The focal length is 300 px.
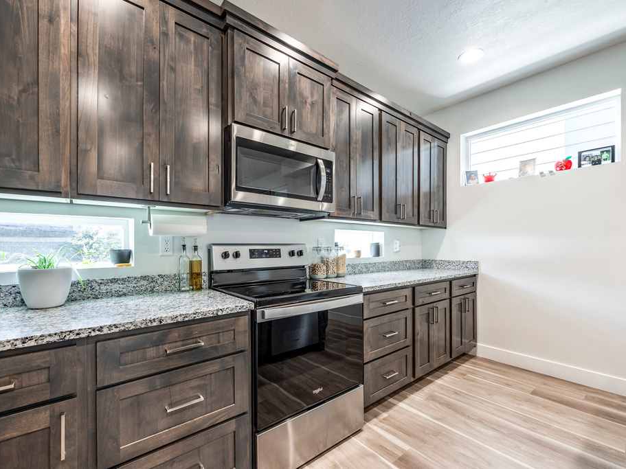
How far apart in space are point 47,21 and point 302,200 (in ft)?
4.59

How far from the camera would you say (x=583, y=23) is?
7.17 ft

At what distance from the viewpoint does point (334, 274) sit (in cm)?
256

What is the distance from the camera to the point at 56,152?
4.04 feet

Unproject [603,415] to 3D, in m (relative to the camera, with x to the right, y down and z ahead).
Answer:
(2.02, 1.26, 2.10)

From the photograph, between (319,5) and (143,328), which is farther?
(319,5)

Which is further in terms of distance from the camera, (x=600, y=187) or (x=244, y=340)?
(x=600, y=187)

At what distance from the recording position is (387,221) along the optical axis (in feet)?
9.02

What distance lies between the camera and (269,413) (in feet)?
4.83

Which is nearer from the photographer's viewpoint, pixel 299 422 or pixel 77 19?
pixel 77 19

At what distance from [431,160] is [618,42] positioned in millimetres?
1632

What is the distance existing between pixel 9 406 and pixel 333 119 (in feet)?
7.01

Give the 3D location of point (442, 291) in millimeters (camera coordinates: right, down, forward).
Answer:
(1178, 517, 2736)

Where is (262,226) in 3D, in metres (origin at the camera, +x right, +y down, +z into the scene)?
(-0.38, -0.06, 2.24)

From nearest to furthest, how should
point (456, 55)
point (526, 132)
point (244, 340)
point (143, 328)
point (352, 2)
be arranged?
point (143, 328) → point (244, 340) → point (352, 2) → point (456, 55) → point (526, 132)

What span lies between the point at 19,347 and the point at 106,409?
0.36 meters

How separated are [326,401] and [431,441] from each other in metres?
0.71

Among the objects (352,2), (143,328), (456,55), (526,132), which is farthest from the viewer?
(526,132)

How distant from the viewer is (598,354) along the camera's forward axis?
2511 mm

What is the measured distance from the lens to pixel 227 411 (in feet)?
4.44

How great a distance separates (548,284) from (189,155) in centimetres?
320

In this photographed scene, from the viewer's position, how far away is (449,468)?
5.27 ft

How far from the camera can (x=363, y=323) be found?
199cm
